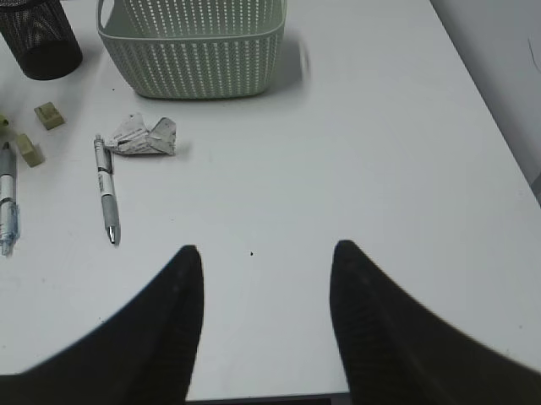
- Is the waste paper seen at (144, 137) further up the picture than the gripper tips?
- yes
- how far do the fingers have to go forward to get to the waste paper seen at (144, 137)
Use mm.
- 331 mm
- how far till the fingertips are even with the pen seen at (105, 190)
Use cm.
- 28.4 cm
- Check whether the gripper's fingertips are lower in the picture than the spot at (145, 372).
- no
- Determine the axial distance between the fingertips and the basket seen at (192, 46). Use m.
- 0.356 m
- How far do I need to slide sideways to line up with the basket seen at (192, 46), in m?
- left 0.072 m
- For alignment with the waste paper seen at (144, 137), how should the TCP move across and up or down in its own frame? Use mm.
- left 127 mm, down 62 mm
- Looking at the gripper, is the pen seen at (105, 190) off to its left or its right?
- left
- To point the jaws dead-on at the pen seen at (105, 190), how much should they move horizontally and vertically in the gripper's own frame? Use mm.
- left 158 mm, down 103 mm
